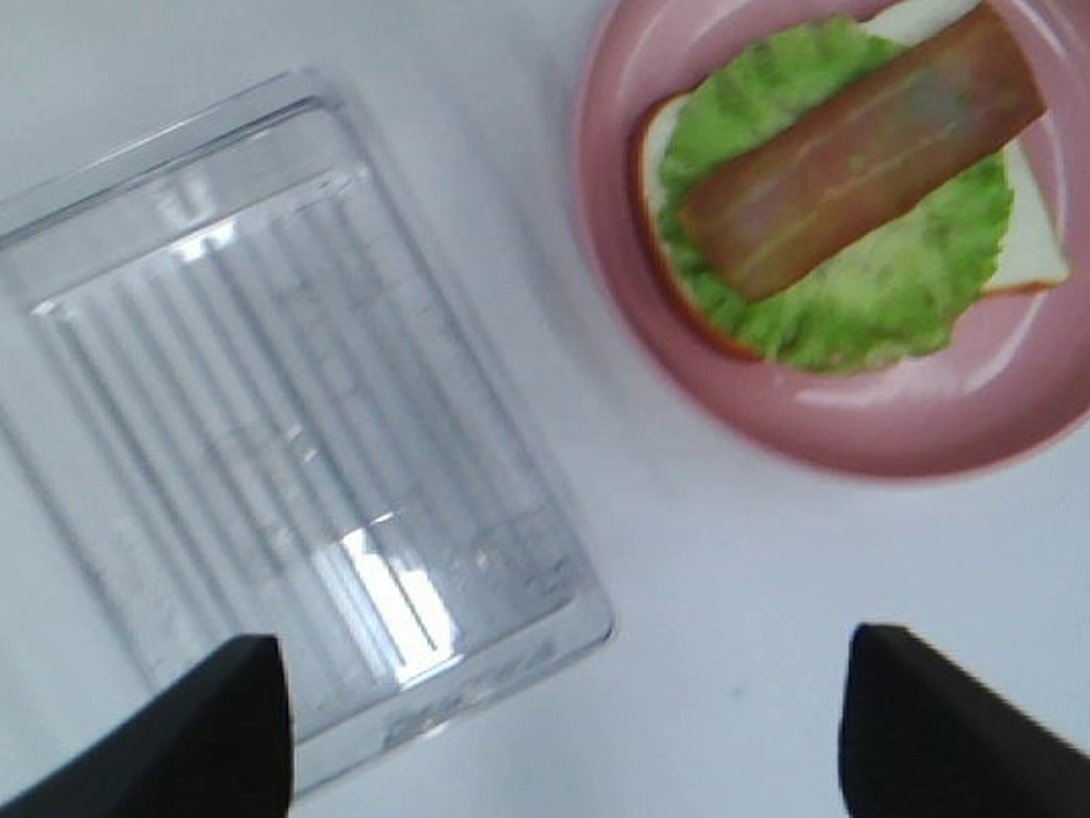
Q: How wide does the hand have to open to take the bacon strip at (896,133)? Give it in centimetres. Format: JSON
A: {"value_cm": 4.3}
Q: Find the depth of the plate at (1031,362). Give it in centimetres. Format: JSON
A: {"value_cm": 35.6}
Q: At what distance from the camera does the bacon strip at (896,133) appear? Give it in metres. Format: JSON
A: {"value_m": 0.324}
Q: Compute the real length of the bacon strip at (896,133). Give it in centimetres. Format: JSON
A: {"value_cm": 12.3}
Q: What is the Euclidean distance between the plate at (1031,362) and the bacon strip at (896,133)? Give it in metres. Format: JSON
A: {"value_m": 0.097}
